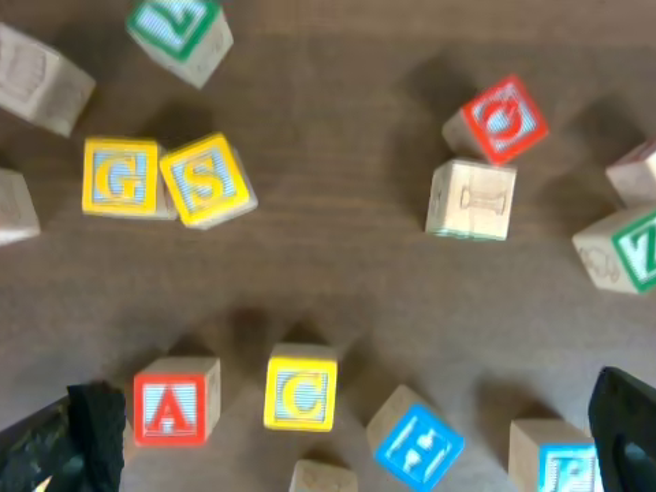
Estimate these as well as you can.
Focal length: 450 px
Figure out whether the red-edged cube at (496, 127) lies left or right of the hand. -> right
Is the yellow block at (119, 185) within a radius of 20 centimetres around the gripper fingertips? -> Yep
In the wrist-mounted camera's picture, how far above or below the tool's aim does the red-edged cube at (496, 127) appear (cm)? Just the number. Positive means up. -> +3.3
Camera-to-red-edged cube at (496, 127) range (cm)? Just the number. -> 19.5
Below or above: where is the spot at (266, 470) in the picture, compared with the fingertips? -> Below
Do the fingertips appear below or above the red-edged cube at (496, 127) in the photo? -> Below
